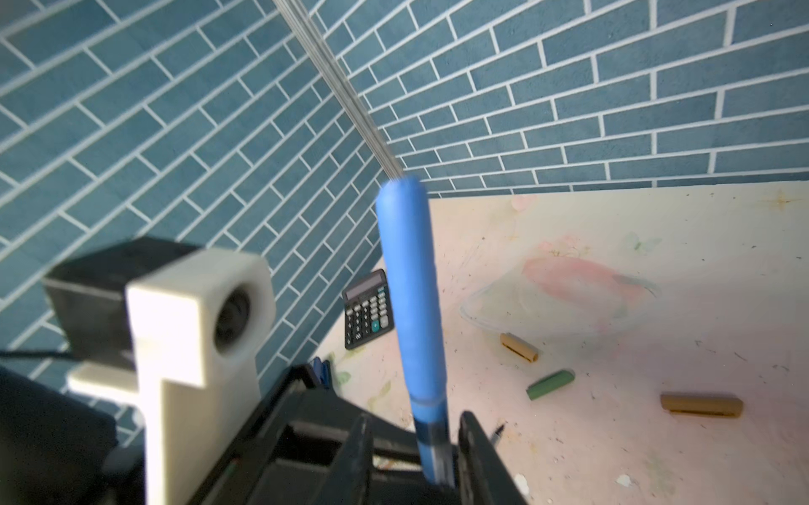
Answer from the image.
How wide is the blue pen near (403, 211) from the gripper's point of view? Close to 1.1 centimeters.
